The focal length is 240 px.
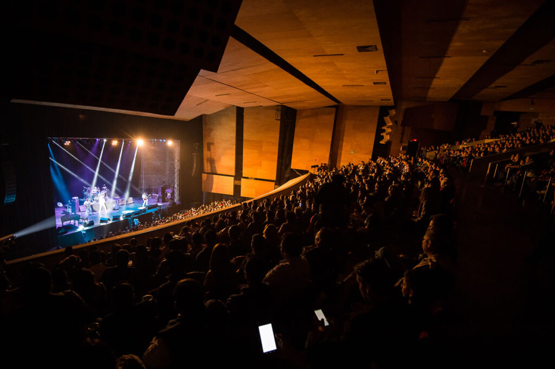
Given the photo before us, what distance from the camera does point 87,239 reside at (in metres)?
14.5

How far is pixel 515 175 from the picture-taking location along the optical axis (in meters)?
7.55

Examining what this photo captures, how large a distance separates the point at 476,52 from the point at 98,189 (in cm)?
2376

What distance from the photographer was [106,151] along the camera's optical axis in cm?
1961

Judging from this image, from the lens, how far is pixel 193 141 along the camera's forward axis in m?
17.5

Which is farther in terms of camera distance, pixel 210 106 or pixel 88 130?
pixel 210 106

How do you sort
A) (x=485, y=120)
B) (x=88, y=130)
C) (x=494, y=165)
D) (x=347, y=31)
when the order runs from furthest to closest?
(x=485, y=120), (x=88, y=130), (x=494, y=165), (x=347, y=31)

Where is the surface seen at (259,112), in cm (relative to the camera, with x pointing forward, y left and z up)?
(1627, 125, 496)

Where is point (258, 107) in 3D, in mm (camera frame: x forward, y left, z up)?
(16219, 1316, 5282)

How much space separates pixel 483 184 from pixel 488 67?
432 centimetres

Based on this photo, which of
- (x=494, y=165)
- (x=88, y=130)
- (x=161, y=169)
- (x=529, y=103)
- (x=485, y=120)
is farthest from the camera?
(x=161, y=169)

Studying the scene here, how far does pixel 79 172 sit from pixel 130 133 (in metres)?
8.61

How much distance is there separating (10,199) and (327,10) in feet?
38.2

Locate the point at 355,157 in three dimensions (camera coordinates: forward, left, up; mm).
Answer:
(15719, -5191, 1778)

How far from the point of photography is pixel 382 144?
15219mm

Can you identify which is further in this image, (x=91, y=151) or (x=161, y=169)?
(x=161, y=169)

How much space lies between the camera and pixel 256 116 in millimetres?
16406

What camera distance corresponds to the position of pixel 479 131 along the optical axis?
16.6m

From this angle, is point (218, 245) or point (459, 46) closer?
point (218, 245)

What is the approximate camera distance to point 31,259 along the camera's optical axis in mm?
5660

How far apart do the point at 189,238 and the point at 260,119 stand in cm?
1200

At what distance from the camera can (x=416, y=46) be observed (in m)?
5.83

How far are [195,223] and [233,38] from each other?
17.1 feet
